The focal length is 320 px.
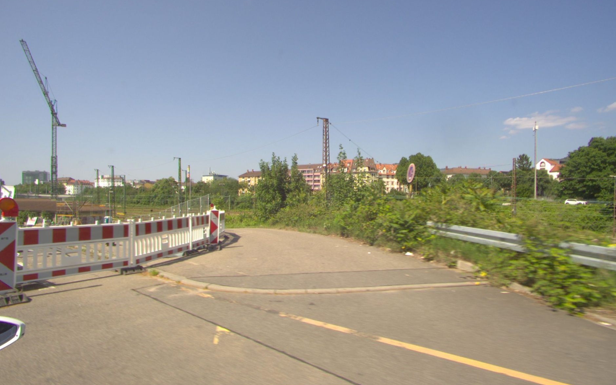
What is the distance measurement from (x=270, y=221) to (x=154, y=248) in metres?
12.1

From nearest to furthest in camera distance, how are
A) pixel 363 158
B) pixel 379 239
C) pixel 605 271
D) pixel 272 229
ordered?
pixel 605 271 → pixel 379 239 → pixel 363 158 → pixel 272 229

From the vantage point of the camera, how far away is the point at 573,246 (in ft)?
16.2

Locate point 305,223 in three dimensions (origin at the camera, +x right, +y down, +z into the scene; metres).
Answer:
(-0.14, 1.52, 16.25)

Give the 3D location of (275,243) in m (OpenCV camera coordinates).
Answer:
(-1.12, 1.71, 11.20)

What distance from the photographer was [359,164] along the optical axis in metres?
17.4

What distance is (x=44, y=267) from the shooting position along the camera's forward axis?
24.0ft

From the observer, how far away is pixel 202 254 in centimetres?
891

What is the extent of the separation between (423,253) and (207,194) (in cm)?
1312

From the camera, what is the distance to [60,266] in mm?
7549

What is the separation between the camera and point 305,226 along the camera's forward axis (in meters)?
16.1

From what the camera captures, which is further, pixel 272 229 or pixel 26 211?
pixel 26 211

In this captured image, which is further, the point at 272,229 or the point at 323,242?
the point at 272,229

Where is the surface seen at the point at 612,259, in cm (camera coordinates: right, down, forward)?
(429, 90, 449)

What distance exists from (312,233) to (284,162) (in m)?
10.9

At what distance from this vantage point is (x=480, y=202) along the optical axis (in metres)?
11.4

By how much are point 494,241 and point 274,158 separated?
19657 millimetres

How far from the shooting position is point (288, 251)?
926 centimetres

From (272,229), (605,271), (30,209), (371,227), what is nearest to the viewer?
(605,271)

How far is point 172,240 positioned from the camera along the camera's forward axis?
12419 mm

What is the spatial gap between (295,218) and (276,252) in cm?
805

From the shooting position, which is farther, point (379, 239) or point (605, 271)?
point (379, 239)

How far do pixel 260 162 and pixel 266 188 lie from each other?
210 centimetres
